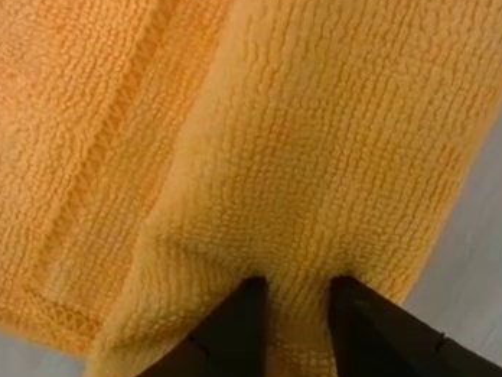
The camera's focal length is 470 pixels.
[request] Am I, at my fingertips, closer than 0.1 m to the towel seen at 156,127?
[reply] yes
